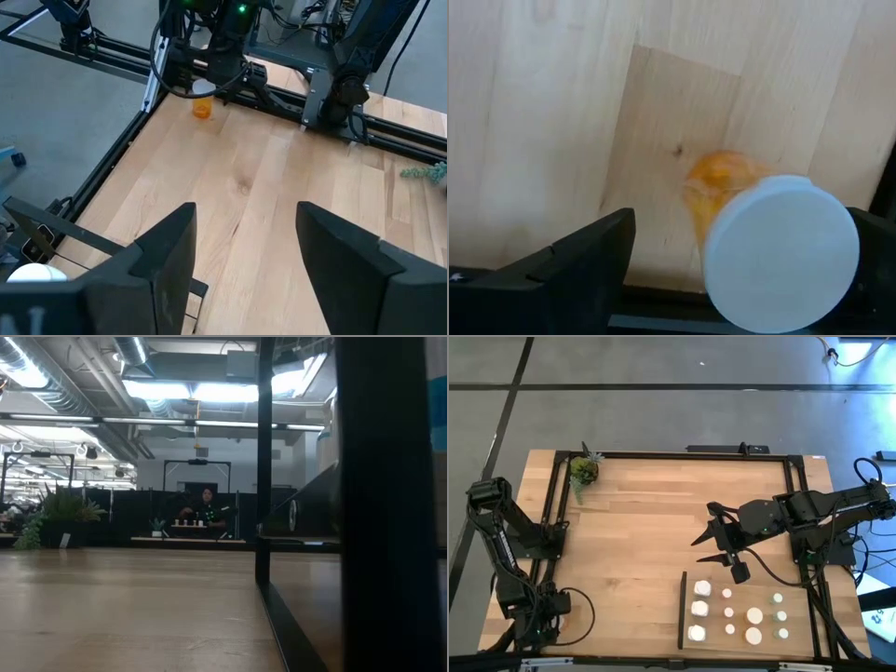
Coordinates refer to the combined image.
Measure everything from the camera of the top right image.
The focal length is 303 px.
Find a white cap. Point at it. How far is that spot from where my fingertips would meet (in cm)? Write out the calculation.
Where the fingertips would meet: at (735, 223), depth ≈ 11.0 cm
White cap: at (780, 251), depth ≈ 8.4 cm
Forward = object depth - fingertip depth = 8.4 - 11.0 = -2.6 cm
Right of the fingertips ≈ 1.0 cm
Down from the fingertips ≈ 0.4 cm
Total distance = √(forward² + right² + down²) = √((-2.6)² + 1.0² + 0.4²) = 2.8 cm
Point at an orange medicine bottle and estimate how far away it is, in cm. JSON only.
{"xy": [719, 186], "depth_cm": 12.1}
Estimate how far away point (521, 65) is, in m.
0.12
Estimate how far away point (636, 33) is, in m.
0.12
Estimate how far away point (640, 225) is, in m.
0.14
